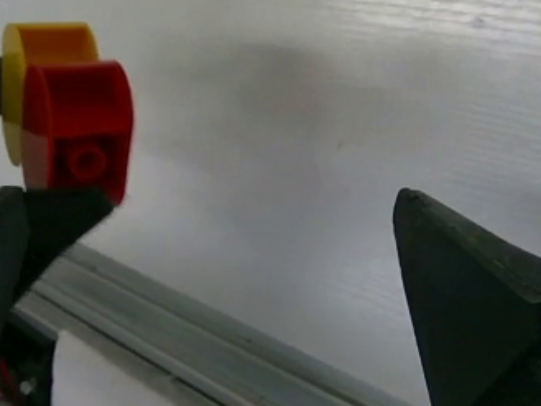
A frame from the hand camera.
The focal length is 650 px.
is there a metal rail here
Yep.
